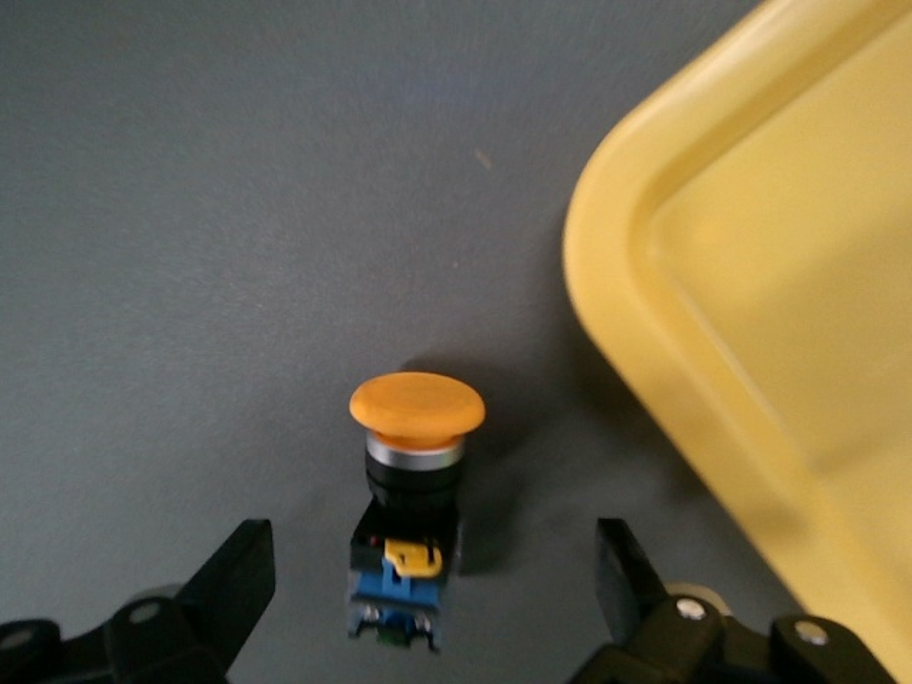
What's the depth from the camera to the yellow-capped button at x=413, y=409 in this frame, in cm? 15.0cm.
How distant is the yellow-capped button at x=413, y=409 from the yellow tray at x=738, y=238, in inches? 4.0in.
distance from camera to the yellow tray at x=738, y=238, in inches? 6.0in.
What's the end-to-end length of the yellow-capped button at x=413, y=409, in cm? 3.7cm.
